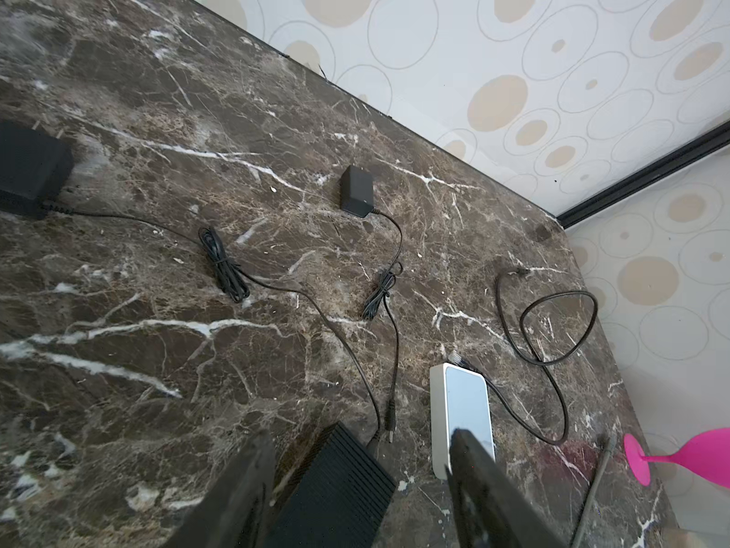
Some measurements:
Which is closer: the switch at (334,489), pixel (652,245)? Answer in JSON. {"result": "switch at (334,489)"}
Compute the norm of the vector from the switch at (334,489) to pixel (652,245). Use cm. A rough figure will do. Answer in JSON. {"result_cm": 84}
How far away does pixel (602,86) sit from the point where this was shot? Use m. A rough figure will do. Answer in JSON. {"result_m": 0.54}
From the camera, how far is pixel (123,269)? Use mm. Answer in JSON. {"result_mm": 223}
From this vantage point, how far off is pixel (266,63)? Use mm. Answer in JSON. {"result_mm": 397}
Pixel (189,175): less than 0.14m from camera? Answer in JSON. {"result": false}
